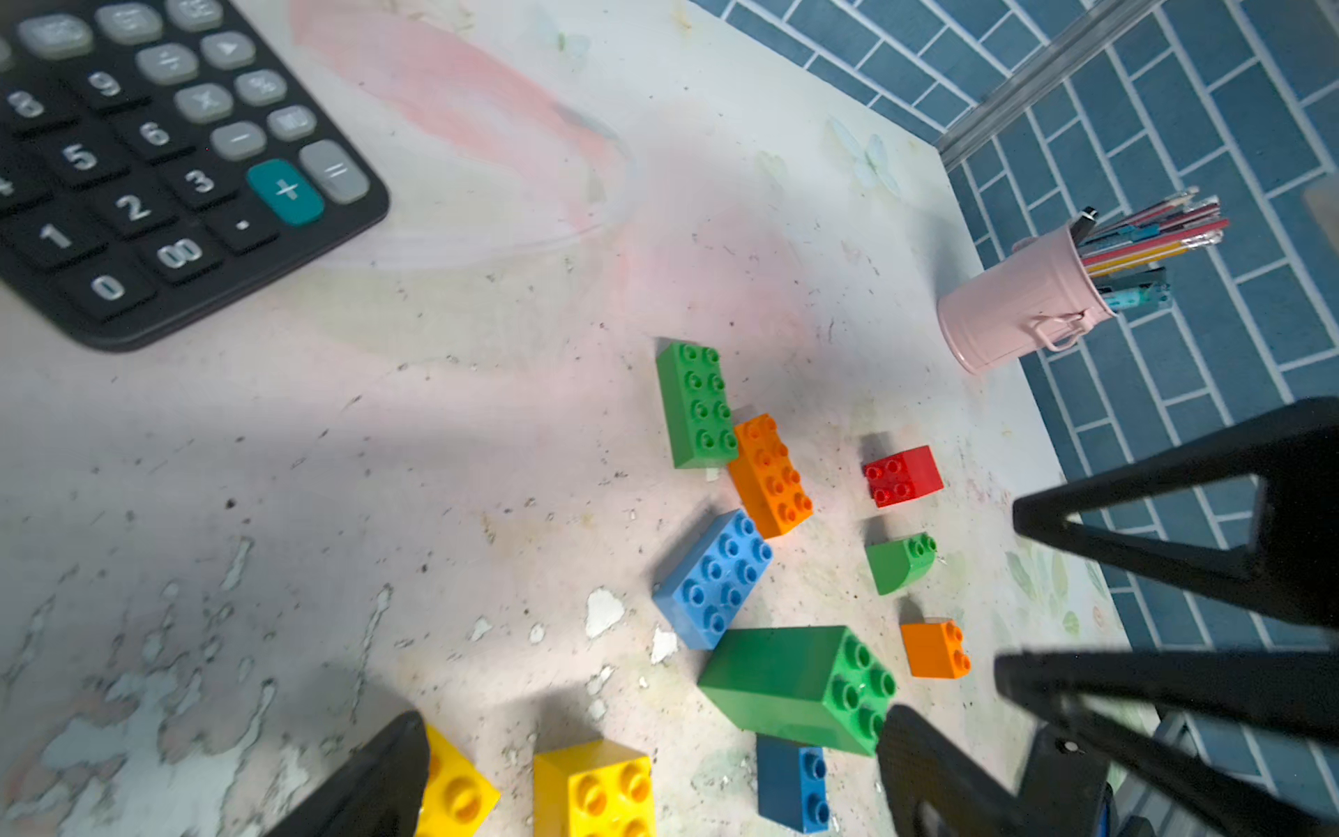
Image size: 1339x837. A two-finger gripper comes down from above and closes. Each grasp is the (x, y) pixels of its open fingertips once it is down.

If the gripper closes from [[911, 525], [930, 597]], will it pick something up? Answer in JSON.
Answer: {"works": false, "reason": "misses"}

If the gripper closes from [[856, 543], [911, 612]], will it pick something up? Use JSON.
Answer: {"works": false, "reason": "slips"}

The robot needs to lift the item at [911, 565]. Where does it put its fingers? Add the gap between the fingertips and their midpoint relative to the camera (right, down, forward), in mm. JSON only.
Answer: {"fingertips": [[884, 522], [902, 601]], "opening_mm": 50, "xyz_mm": [165, 72, 323]}

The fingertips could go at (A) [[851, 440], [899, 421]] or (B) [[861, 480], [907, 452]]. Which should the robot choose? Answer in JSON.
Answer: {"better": "B", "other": "misses"}

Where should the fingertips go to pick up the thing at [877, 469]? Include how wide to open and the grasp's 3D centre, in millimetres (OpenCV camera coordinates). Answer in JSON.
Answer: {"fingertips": [[877, 444], [902, 516]], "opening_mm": 52, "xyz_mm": [176, 22, 349]}

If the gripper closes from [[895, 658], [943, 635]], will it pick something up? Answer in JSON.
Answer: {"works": true}

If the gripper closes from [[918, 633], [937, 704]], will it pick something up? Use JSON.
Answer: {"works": false, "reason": "finger_hits_object"}

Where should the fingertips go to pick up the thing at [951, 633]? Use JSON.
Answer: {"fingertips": [[907, 590], [933, 708]]}

